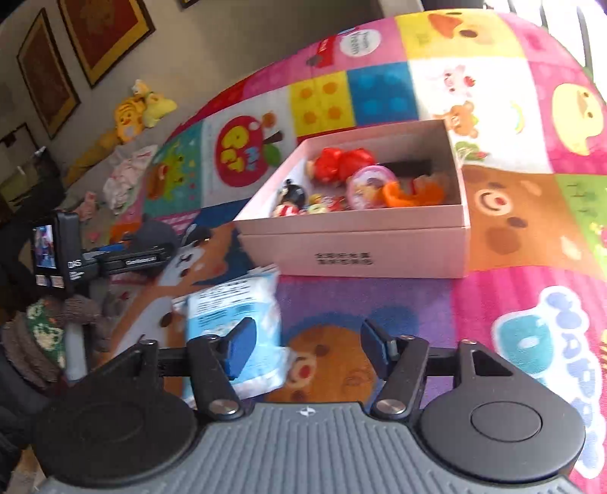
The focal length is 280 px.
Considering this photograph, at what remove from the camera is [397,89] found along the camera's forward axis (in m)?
0.35

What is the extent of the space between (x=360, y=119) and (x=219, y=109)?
282 mm

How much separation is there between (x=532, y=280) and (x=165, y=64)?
1689mm

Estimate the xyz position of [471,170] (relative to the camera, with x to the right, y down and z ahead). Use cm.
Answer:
(21.2, -11.3, 31.1)

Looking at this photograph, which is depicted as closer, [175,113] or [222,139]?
[222,139]

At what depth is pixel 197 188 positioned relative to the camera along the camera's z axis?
51.0 cm

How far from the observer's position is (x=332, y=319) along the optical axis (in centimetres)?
22.2

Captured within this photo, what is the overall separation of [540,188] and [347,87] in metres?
0.32

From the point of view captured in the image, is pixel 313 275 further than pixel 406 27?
No

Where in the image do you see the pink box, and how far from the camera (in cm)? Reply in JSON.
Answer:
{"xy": [353, 243], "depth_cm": 21.8}

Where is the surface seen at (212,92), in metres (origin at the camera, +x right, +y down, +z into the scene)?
(-0.412, -0.710, 1.030)

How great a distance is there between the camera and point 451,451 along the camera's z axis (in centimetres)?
3.9

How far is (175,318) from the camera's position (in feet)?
0.95

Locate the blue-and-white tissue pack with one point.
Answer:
(235, 304)

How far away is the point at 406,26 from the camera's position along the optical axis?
33.3 centimetres

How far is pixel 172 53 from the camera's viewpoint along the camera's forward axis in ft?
3.50

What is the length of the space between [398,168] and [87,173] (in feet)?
6.61

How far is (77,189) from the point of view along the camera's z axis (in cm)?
154.7

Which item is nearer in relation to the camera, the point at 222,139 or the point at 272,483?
the point at 272,483
